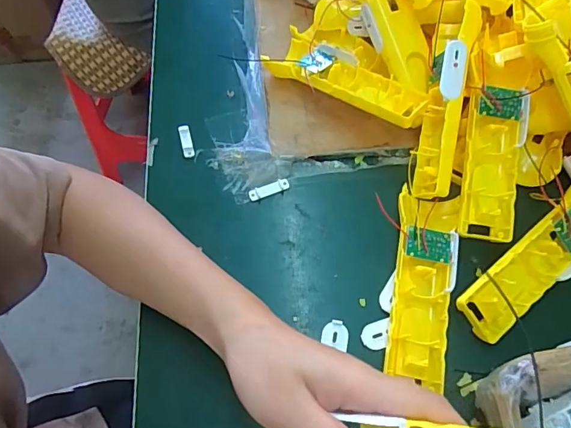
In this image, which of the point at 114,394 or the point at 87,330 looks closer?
the point at 114,394

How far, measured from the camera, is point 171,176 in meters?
0.424

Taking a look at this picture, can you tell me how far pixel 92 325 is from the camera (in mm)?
1084

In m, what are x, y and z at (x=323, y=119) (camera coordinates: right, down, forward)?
(0.037, -0.091, 0.440)

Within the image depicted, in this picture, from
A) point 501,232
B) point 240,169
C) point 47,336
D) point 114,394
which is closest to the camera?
point 501,232

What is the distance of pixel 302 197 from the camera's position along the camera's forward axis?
0.413m

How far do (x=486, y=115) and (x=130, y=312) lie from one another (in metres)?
0.964

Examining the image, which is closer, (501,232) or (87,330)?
(501,232)

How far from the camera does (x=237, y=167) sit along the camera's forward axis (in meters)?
0.423

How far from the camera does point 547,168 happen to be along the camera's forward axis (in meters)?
0.387

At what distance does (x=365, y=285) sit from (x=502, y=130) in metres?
0.169

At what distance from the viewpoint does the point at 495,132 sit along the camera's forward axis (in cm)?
37.0

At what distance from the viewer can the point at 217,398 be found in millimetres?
328

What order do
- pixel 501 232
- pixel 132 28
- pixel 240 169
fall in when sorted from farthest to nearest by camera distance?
pixel 132 28 > pixel 240 169 > pixel 501 232

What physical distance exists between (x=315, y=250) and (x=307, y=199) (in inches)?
2.00

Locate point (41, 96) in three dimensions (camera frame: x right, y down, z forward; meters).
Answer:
(-0.807, -0.391, 1.535)

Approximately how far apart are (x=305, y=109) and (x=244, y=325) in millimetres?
252

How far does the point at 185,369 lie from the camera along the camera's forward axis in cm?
33.3

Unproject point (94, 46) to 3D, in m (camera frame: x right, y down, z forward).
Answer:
(-0.373, -0.327, 0.902)

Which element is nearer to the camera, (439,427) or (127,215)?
(439,427)

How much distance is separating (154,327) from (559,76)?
0.354 metres

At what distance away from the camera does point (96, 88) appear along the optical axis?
933mm

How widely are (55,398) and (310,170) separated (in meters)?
0.310
